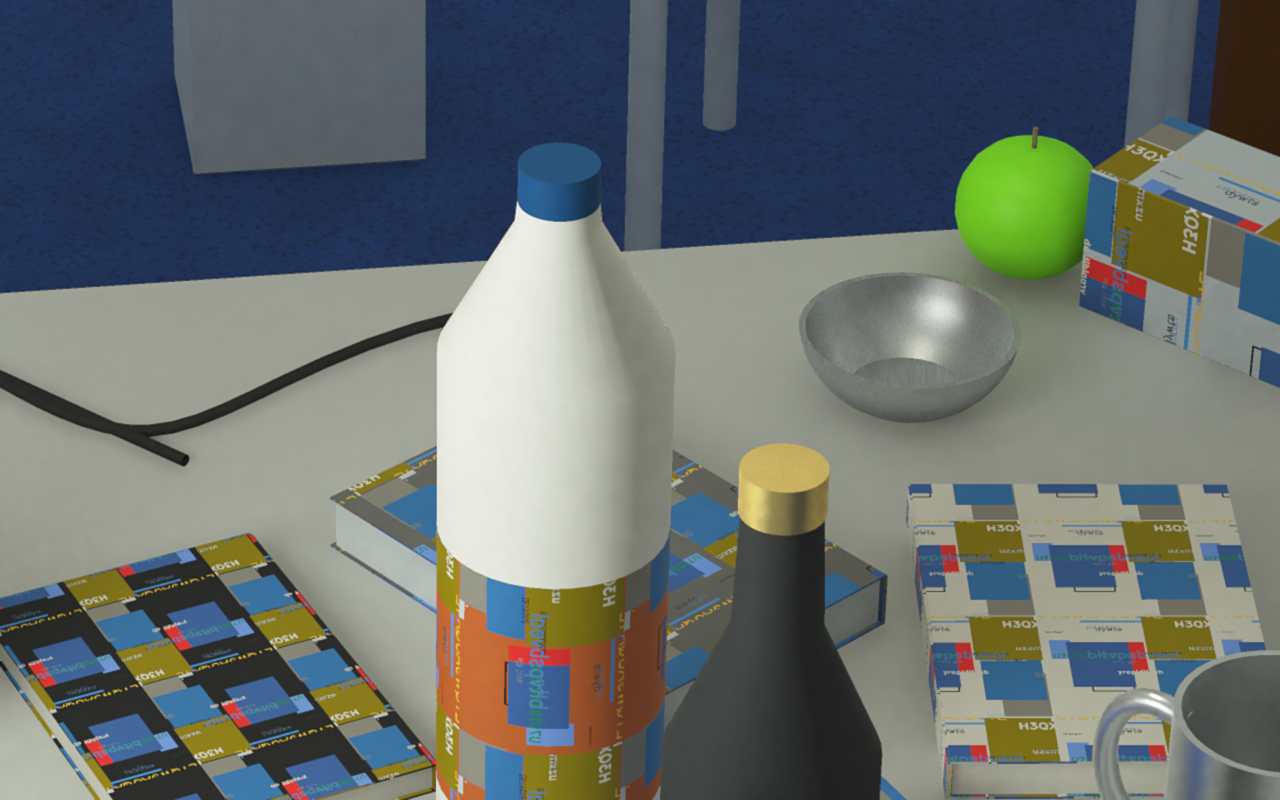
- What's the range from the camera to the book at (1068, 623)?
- ~7.0 feet
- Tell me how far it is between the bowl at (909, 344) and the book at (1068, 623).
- ~0.8 feet
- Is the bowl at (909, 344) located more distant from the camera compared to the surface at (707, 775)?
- yes
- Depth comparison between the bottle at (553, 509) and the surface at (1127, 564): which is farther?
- the surface at (1127, 564)
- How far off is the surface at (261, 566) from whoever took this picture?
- ~7.1 feet
